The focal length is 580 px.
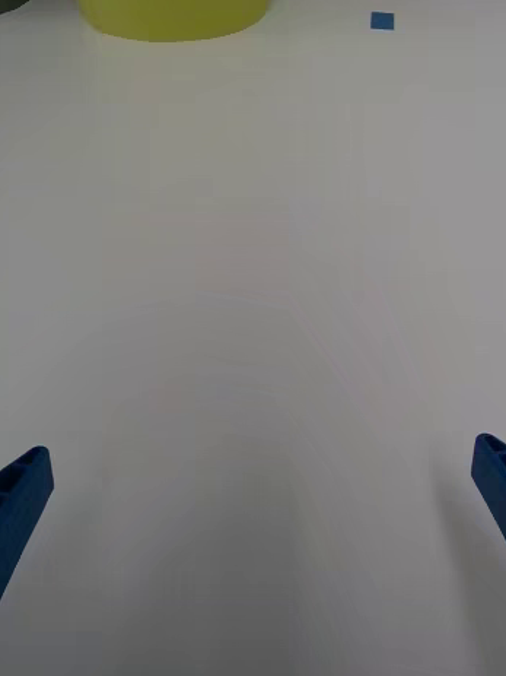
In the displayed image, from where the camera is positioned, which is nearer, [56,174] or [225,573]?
[225,573]

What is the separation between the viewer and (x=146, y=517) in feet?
0.576

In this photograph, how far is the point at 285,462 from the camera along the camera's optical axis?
188 millimetres

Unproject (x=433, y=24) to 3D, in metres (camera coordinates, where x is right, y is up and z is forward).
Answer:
(0.147, 0.255, 0.444)

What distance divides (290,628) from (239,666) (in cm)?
1.6

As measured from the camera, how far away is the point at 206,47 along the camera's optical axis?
40.8 centimetres

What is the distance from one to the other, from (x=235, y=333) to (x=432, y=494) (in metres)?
0.091

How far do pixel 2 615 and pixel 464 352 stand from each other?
0.173 m

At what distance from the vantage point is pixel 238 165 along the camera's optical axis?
303 mm

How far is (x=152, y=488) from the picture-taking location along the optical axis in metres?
0.182

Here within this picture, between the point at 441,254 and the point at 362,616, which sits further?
the point at 441,254

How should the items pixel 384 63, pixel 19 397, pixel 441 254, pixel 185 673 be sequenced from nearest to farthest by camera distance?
pixel 185 673
pixel 19 397
pixel 441 254
pixel 384 63

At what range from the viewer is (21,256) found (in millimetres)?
253

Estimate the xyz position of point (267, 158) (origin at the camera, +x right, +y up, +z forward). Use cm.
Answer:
(0.8, 9.8, 30.8)

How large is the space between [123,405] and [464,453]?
0.380ft

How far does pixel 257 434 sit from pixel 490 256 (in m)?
0.140

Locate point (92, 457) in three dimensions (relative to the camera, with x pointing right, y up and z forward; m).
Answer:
(-0.052, -0.038, 0.189)

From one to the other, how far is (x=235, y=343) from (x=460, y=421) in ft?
0.279

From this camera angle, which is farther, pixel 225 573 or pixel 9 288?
pixel 9 288

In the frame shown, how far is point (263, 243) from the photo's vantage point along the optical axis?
0.261 meters

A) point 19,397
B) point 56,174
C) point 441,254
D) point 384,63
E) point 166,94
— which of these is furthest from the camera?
point 384,63

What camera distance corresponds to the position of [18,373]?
0.211 meters

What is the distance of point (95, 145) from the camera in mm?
316
